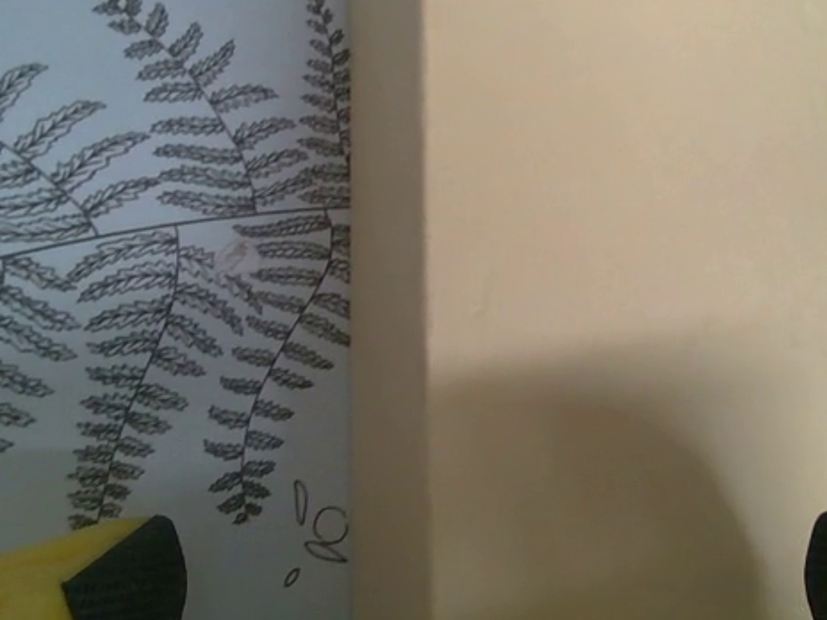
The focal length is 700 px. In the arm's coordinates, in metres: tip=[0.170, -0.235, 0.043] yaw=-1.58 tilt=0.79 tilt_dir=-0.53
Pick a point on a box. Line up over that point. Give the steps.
Box: pixel (655, 275)
Spot straight below the gripper: (495, 547)
Offset right in the image ≈ 0.022 m
Offset up in the image ≈ 0.038 m
Image right, in the arm's axes = (cos(yaw), sin(yaw)) = (cos(-1.58), sin(-1.58)) = (-0.009, -1.000)
Image up, in the arm's axes = (-sin(yaw), cos(yaw)) = (1.000, -0.009)
Move = offset right × image right + offset up × image up = 0.022 × (-0.009, -1.000) + 0.038 × (1.000, -0.009) = (0.038, -0.022) m
New position = tip + move = (0.170, -0.235) + (0.038, -0.022) = (0.208, -0.257) m
Length of the move = √(0.038² + (-0.022)²) = 0.044 m
Lined up before the move (within 0.02 m)? 0.044 ≥ 0.02, so no
